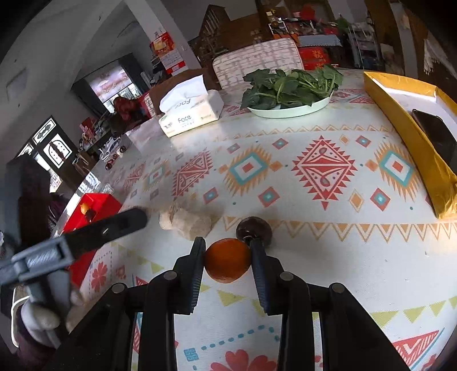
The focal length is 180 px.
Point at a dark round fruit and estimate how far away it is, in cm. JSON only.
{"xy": [254, 228], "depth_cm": 13.4}
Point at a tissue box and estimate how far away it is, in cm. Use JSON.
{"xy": [191, 114], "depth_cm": 34.0}
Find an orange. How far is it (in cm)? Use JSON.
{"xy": [227, 260], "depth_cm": 10.2}
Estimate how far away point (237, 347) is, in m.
0.092
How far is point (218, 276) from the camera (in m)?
0.104
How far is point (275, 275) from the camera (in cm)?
7.9
